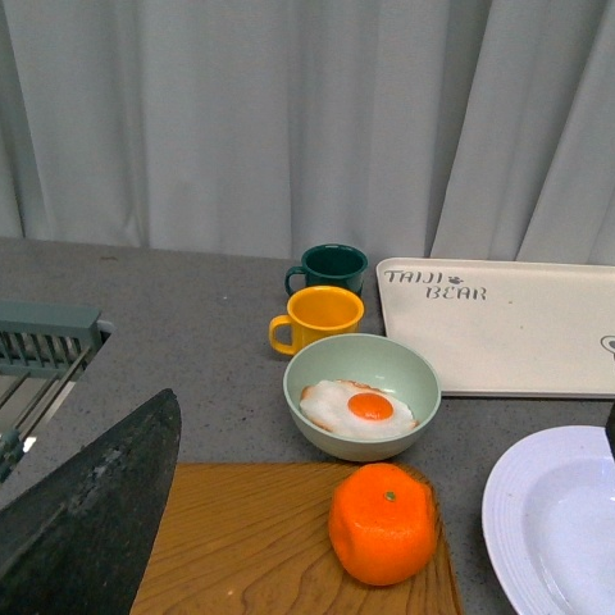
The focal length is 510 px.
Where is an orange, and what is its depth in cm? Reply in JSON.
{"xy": [383, 523], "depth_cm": 31.5}
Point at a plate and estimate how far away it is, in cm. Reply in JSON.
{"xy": [561, 525], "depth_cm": 39.0}
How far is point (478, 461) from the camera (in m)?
0.45
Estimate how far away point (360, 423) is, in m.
0.44
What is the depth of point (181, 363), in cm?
53.5
